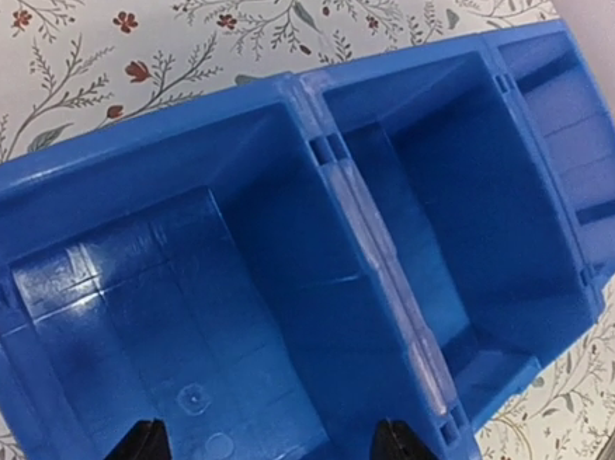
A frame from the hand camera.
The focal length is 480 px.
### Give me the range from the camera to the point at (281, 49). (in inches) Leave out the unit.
13.2

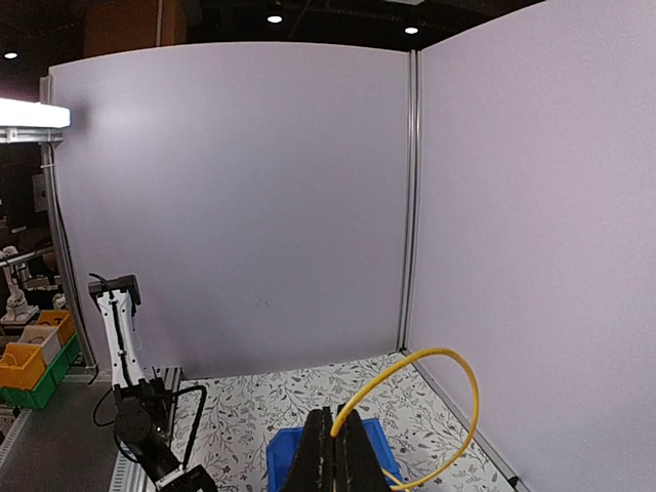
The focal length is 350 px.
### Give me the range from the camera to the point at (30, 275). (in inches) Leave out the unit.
33.2

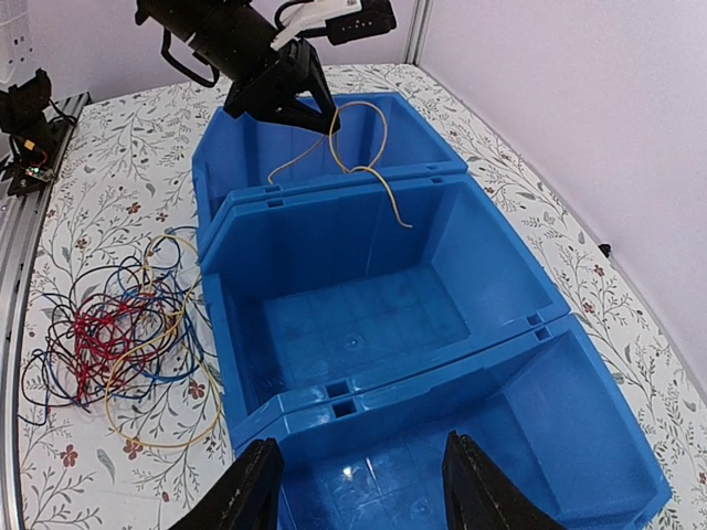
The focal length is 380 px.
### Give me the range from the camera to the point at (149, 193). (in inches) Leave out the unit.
16.3

